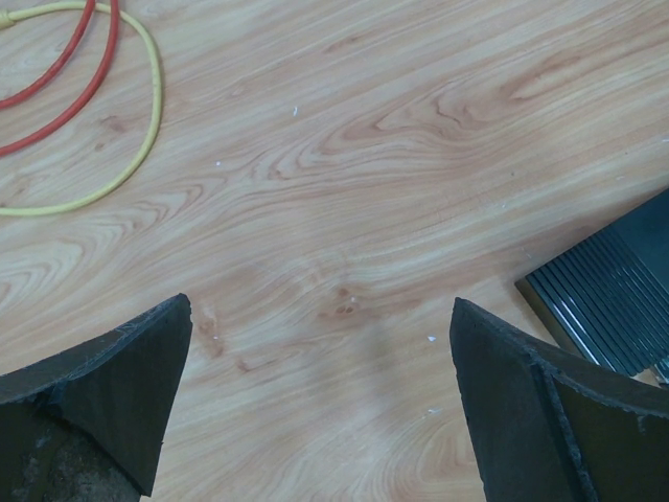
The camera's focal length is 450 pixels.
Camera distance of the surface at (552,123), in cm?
around 27.2 centimetres
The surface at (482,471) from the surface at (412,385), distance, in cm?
around 13.8 centimetres
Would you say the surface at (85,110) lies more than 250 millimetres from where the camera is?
yes
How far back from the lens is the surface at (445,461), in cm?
around 24.6 centimetres
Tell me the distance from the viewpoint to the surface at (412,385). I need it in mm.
around 258 millimetres
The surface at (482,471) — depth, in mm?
around 121 millimetres
